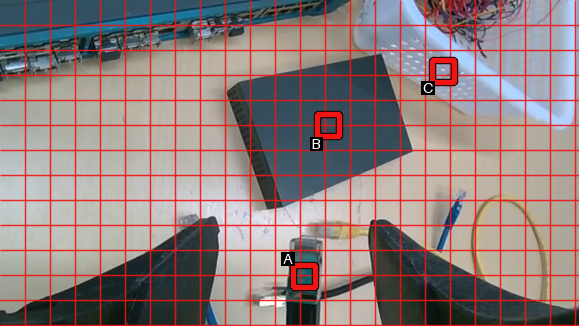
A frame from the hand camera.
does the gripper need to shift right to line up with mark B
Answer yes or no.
yes
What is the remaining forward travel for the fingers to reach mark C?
roughly 0.236 m
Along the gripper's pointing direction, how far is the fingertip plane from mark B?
roughly 0.170 m
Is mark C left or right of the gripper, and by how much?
right by 0.131 m
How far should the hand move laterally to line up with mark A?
right by 0.004 m
